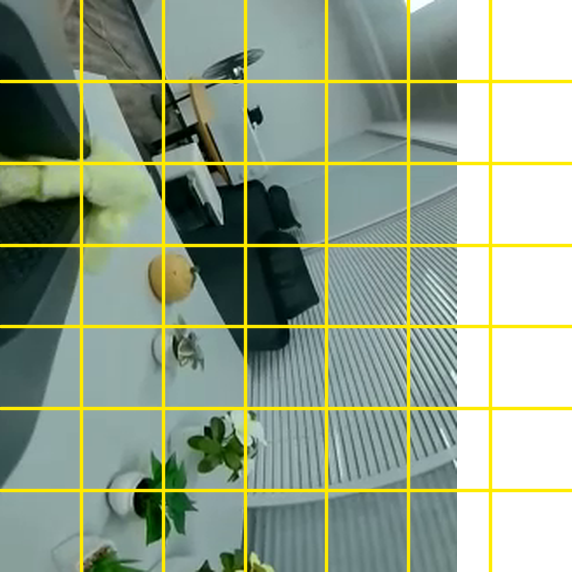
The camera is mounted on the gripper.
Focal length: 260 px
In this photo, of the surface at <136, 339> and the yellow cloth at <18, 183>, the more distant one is the surface at <136, 339>.
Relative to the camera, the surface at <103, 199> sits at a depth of 9.8 centimetres.
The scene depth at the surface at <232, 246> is 113.7 centimetres.
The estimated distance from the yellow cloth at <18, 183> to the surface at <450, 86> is 337.1 centimetres.
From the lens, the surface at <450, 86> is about 166.5 centimetres away.
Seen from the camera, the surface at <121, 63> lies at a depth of 179.0 centimetres.
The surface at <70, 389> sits 30.7 centimetres from the camera.
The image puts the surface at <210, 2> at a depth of 200.8 centimetres.
